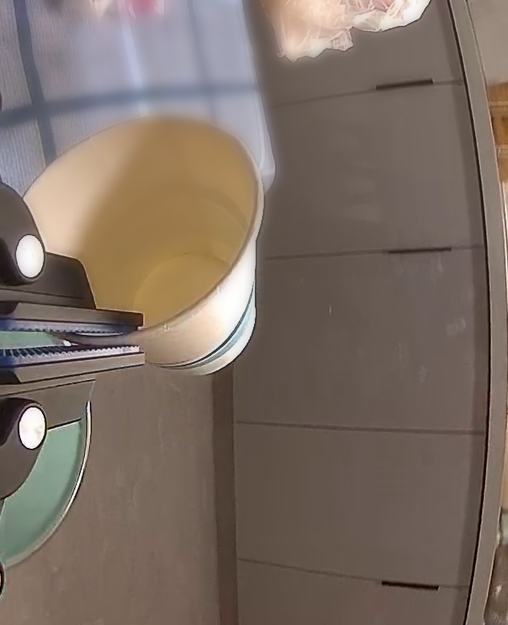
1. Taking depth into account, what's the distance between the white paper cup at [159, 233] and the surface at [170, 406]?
The actual distance between the white paper cup at [159, 233] and the surface at [170, 406] is close to 108.2 centimetres.
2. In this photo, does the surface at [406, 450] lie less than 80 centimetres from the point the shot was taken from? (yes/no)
no
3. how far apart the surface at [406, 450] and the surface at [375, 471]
Taking depth into account, the surface at [406, 450] and the surface at [375, 471] are 9.6 centimetres apart.
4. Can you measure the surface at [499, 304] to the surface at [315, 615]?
The straight-line distance between the surface at [499, 304] and the surface at [315, 615] is 94.3 centimetres.
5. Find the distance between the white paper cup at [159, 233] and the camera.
The picture puts the white paper cup at [159, 233] at a depth of 16.0 centimetres.
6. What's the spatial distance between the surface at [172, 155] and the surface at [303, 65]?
The segment joining the surface at [172, 155] and the surface at [303, 65] has a length of 129.3 centimetres.
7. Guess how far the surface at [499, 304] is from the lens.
The camera is separated from the surface at [499, 304] by 102.2 centimetres.
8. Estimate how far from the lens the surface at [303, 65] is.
The surface at [303, 65] is at a depth of 125.6 centimetres.
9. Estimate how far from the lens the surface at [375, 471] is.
From where the picture was taken, the surface at [375, 471] is about 113.8 centimetres away.
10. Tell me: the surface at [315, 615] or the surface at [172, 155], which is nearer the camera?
Weighing the surface at [315, 615] against the surface at [172, 155] for camera distance, the nearer is the surface at [172, 155].
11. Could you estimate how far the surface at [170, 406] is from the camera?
From the lens, the surface at [170, 406] is about 119.7 centimetres away.
